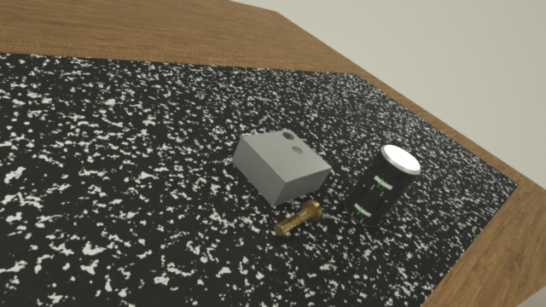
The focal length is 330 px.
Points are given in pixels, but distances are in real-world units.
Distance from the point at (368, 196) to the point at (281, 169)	14 cm
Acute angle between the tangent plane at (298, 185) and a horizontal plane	90 degrees
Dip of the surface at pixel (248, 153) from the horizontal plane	90 degrees
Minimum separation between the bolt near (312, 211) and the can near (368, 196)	7 cm
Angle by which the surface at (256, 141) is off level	0 degrees
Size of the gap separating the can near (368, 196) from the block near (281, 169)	5 cm
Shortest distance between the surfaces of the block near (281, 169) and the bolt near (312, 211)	2 cm
